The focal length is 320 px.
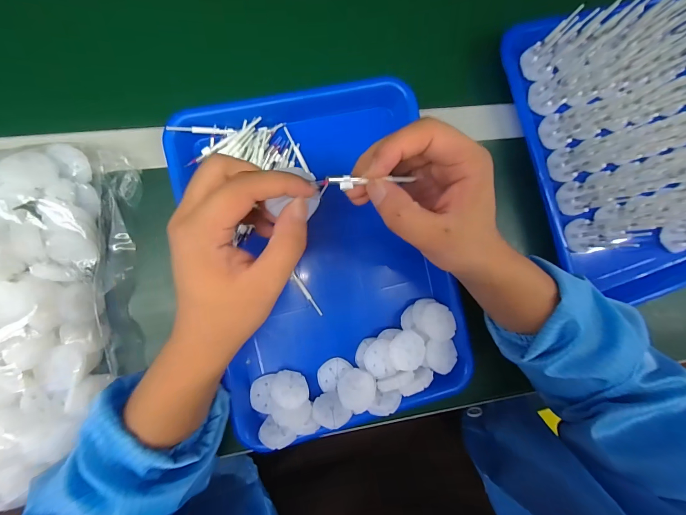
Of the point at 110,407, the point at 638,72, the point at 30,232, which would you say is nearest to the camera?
the point at 110,407

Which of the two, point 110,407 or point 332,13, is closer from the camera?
point 110,407

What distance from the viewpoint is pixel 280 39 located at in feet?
2.31

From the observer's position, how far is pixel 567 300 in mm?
258

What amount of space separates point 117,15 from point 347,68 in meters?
0.45

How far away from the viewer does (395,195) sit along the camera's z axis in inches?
7.86

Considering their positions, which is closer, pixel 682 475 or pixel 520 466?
pixel 682 475

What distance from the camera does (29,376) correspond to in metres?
0.26

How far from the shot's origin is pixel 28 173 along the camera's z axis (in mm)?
280

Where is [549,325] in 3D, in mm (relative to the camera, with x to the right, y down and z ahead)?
(170, 56, 263)

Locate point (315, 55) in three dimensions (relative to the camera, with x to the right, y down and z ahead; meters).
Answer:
(-0.062, -0.464, 0.733)

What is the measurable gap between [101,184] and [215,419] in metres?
0.24

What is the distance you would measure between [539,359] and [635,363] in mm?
76

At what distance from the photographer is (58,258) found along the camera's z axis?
284mm

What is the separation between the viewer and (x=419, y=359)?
1.037ft

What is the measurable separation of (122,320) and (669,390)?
1.620 ft

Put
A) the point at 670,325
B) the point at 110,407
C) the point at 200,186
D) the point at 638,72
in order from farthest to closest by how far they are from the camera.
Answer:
the point at 670,325
the point at 638,72
the point at 110,407
the point at 200,186

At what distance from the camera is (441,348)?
330 millimetres

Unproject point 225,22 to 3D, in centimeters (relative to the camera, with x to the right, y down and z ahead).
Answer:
(-24.1, -48.1, 65.4)

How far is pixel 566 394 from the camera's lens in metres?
0.30

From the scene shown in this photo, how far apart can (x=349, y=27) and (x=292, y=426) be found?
2.552ft

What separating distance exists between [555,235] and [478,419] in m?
0.23

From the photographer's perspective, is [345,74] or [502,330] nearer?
[502,330]
